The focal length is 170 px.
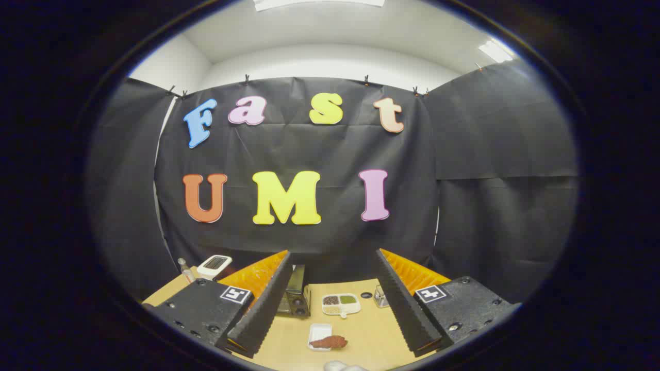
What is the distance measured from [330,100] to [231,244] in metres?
1.088

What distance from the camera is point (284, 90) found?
0.804 meters

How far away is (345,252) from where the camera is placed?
0.819 meters

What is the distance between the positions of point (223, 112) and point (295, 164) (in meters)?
0.636

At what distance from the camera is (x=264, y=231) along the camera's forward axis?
30.31 inches

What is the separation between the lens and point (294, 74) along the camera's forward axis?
81.4cm

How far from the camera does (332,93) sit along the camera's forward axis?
849mm

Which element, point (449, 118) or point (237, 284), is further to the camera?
point (449, 118)

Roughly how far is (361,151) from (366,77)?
0.642m

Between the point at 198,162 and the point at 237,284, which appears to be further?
the point at 198,162

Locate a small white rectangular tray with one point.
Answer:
[315,332]

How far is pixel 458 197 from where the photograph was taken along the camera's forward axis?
2.373ft

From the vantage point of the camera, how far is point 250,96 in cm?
77.4

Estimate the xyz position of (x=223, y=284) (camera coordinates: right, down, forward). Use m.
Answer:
(-0.067, 0.066, 0.064)

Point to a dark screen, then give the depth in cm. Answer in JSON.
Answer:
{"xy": [214, 265], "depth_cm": 53.2}

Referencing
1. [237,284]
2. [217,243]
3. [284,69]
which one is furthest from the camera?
[284,69]

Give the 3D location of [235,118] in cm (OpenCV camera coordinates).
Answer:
(-58.2, -46.7, 75.9)

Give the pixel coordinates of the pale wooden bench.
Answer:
(368, 330)

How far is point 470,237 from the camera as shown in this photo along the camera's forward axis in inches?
23.78

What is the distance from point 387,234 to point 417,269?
2.715ft
